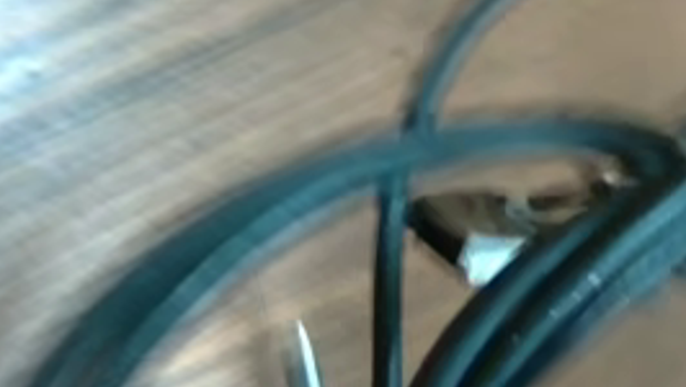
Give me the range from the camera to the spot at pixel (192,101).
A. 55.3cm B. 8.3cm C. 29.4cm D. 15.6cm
C
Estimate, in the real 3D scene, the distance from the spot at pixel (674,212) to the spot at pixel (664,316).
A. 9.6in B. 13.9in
B
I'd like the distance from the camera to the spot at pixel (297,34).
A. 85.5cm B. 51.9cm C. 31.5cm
C
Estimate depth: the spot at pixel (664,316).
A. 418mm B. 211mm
A
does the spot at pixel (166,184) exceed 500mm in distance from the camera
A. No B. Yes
A
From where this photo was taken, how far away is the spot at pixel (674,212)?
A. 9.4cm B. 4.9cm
A
